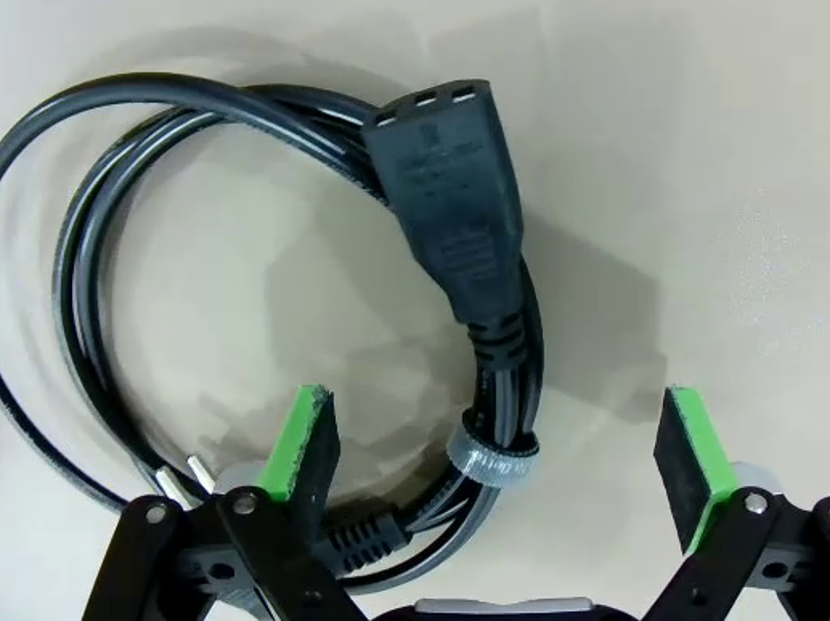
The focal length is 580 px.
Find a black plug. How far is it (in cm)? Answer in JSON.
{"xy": [437, 143], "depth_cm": 9.5}
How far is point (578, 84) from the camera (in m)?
0.123
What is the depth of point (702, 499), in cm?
9.8
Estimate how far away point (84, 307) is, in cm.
13.4
